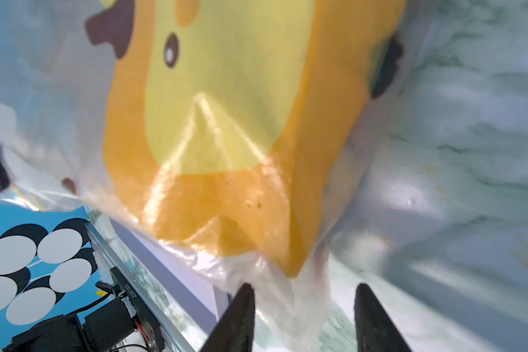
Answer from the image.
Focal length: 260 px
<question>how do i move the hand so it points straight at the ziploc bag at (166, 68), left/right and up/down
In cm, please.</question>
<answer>3.4 cm left, 7.7 cm up.</answer>
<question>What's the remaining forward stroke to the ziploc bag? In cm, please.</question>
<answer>0.5 cm.</answer>
